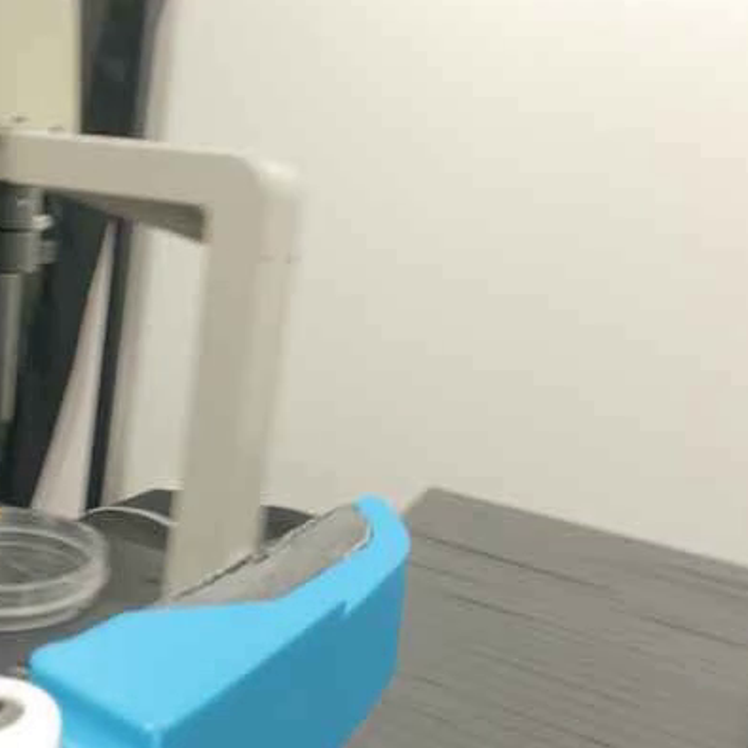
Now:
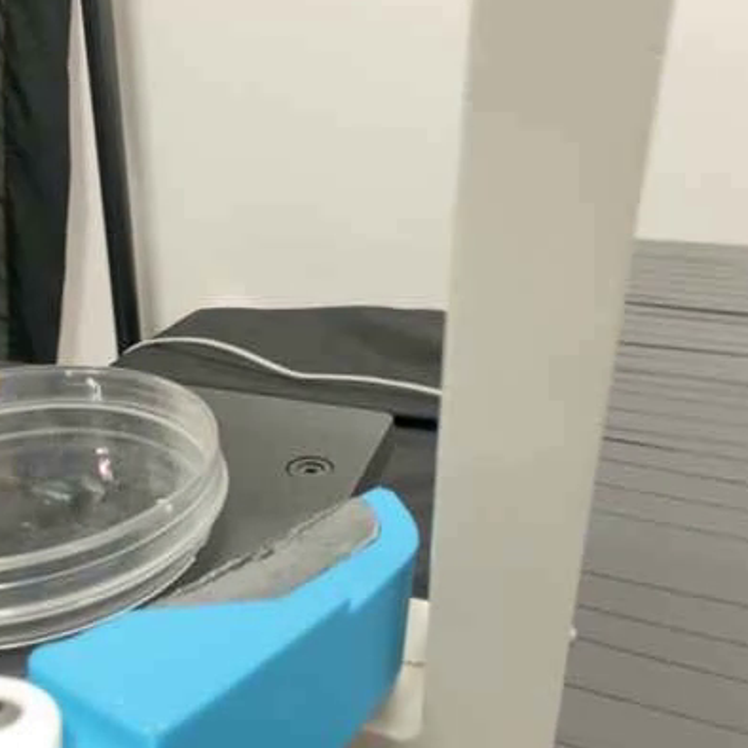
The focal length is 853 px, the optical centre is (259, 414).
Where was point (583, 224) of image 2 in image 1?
[214, 489]
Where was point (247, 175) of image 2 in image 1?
hidden
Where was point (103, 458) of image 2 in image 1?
[46, 560]
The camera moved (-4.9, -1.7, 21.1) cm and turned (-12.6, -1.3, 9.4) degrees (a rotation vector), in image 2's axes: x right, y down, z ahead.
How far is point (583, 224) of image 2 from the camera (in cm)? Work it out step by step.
In image 1: (214, 489)
Lens distortion: small
Without the rotation = (214, 489) rotated by (12.6, 1.3, -9.4) degrees = (231, 306)
Disparity in x = 231 - 583 = -352 px
Pixels from centre = 231 - 259 = -28 px
Depth = (focal length * move right - pixels from centre * move ahead) / disparity = (853 * (-4.9) - (-28) * 21.1) / (-352) = (-4179.7 - (-590.8)) / (-352) = -3588.9 / (-352) = 10.2 cm
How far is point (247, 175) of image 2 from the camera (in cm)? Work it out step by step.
In image 1: hidden, so can't triangulate
Depth by eye ≈ 84.9 cm
